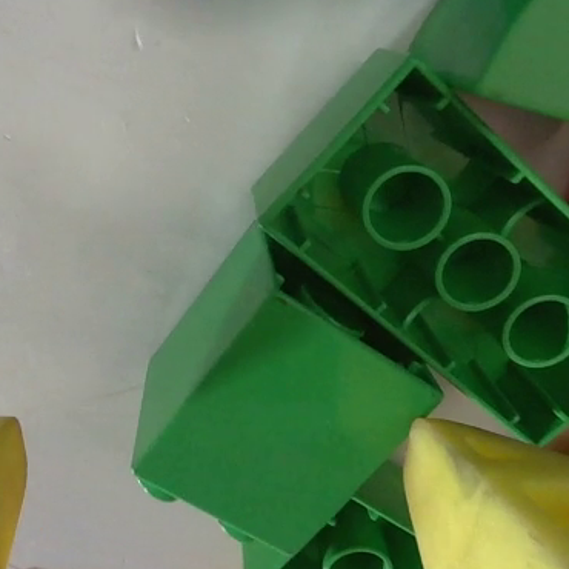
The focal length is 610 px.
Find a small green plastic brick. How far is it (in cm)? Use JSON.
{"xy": [276, 408], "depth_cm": 8.8}
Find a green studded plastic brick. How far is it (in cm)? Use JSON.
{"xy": [394, 197], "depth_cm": 9.4}
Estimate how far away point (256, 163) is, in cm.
10.8
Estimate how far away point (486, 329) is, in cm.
9.9
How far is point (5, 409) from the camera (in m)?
0.12
